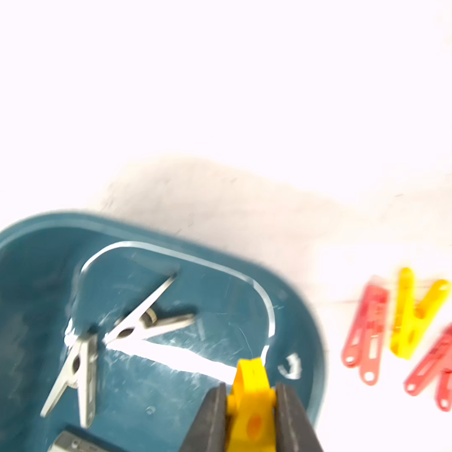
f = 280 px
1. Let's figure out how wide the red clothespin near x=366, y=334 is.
Approx. 2.3cm.
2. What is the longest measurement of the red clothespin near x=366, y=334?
Approx. 5.7cm.
